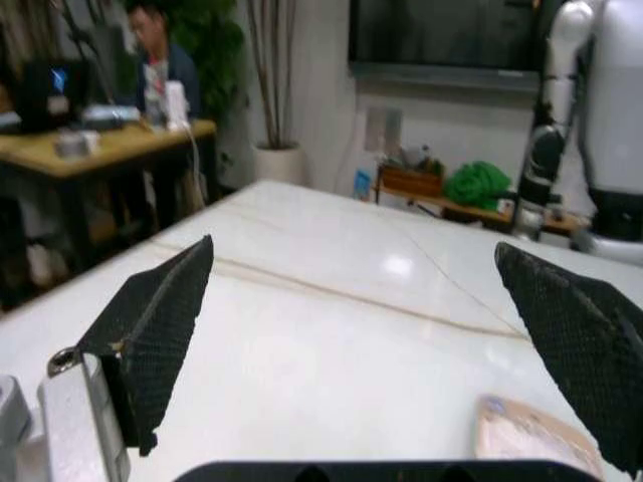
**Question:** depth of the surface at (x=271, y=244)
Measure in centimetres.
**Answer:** About 63.6 centimetres

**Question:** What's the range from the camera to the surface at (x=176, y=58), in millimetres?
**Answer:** About 1898 millimetres

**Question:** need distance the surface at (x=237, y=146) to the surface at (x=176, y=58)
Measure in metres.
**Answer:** About 0.964 metres

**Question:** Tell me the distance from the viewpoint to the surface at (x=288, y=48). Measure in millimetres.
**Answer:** About 2148 millimetres

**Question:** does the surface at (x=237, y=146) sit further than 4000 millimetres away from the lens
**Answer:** No

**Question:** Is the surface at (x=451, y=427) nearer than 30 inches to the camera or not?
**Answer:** Yes

